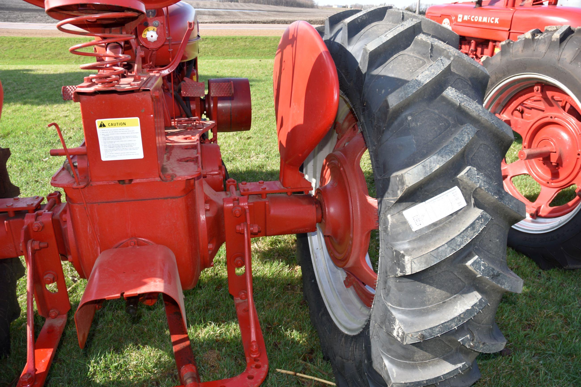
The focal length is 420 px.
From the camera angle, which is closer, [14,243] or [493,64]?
[14,243]

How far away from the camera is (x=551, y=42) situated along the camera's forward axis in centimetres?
277

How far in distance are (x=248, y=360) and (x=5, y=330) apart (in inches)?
53.1

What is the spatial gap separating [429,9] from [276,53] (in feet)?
16.3

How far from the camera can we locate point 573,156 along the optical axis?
2.98 m

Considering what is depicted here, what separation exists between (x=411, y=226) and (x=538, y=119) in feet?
8.50

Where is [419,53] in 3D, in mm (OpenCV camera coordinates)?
(441, -479, 1423)

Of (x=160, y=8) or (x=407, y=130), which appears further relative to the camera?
(x=160, y=8)

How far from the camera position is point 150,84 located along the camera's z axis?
1.52 metres

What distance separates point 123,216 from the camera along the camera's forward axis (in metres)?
1.59

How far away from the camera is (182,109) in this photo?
3.10 meters

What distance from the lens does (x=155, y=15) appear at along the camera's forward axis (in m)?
2.60

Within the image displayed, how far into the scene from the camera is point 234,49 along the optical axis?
709 inches

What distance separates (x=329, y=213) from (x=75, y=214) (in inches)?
42.1

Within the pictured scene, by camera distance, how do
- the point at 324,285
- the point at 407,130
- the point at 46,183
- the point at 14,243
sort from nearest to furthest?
the point at 407,130, the point at 14,243, the point at 324,285, the point at 46,183

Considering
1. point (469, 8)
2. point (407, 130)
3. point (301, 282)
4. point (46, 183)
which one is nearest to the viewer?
point (407, 130)

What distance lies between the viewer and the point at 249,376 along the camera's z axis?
1560mm

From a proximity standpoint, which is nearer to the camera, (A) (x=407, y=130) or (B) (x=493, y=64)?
(A) (x=407, y=130)

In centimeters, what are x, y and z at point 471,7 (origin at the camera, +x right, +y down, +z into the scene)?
(233, -241, 537)

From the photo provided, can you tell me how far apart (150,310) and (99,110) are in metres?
1.51

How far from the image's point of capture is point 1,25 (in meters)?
22.1

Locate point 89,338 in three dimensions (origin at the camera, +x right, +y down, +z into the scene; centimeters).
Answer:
(-112, 81, 232)

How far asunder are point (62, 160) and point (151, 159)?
4.17 m
